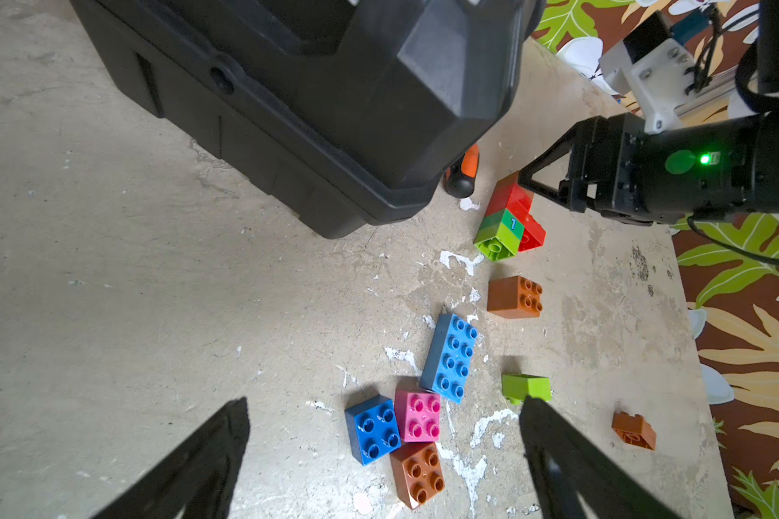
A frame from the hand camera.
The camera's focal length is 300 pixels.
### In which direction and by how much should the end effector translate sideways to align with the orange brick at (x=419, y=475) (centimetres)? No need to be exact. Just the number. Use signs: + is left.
-2

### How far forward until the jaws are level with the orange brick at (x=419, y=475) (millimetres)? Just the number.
60

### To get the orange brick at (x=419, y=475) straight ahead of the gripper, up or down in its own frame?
down

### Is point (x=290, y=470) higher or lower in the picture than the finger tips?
lower

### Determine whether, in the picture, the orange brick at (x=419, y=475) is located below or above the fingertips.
below

